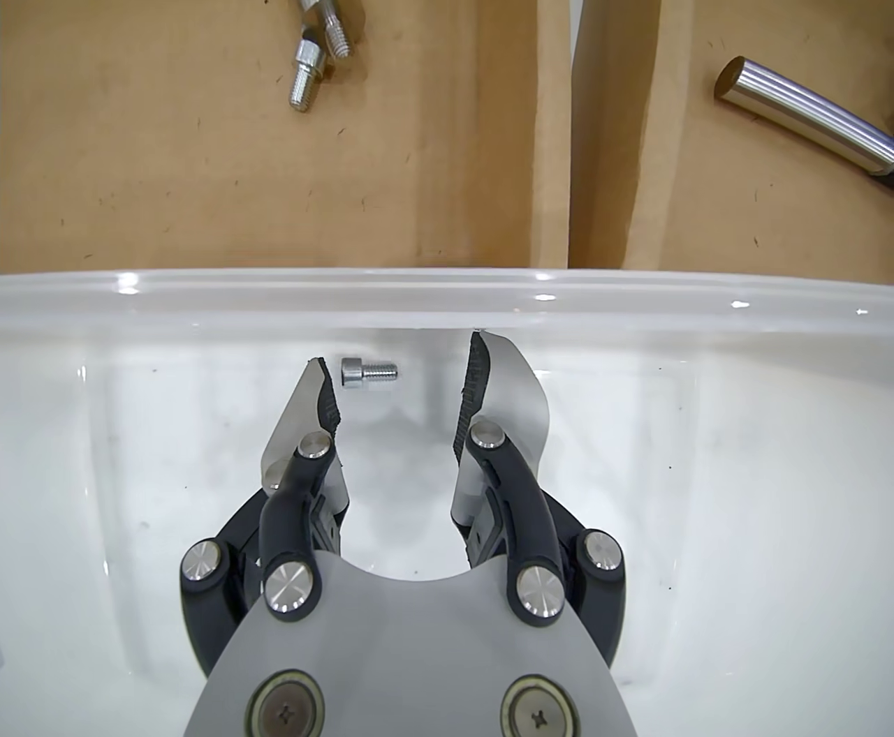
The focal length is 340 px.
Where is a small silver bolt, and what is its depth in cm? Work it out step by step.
Pixel: (369, 373)
Edge pixels: (341, 372), (398, 372)
Size in the image = 398 − 341 = 57 px
True size ≈ 2.3 cm
Distance = focal length × true size ÷ size in the image = 340 × 2.3 ÷ 57 = 13.7 cm
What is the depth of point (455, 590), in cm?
5.6
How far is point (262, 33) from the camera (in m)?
0.124
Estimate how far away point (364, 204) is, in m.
0.131
